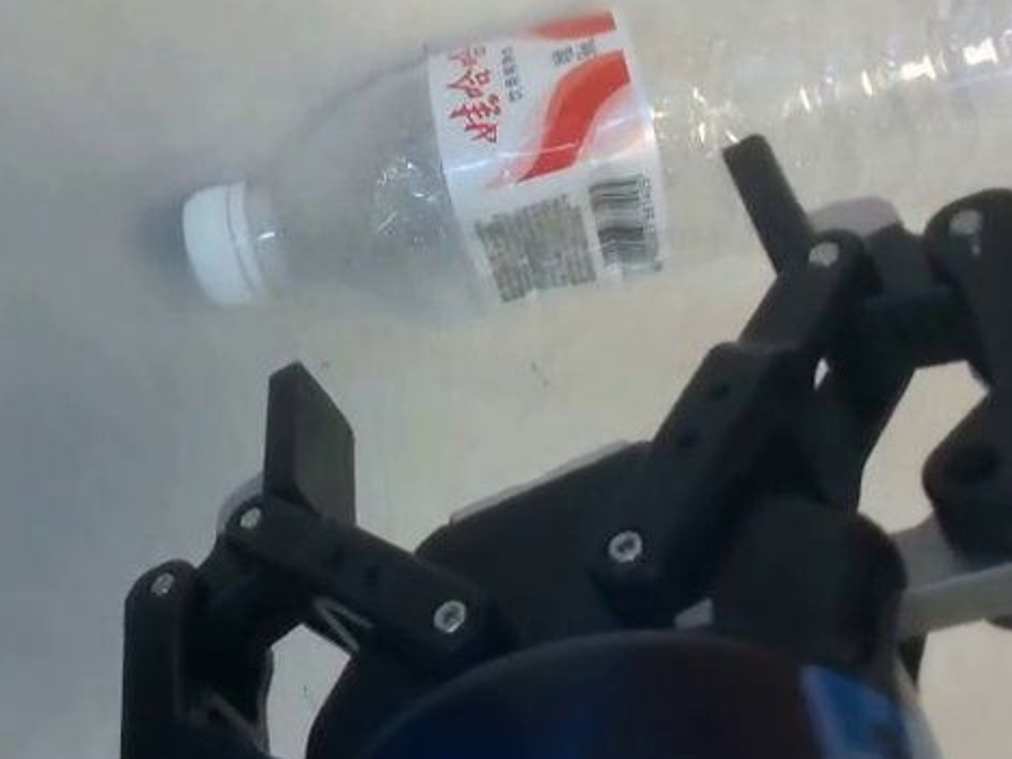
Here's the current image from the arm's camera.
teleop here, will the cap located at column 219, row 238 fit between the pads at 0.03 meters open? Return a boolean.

true

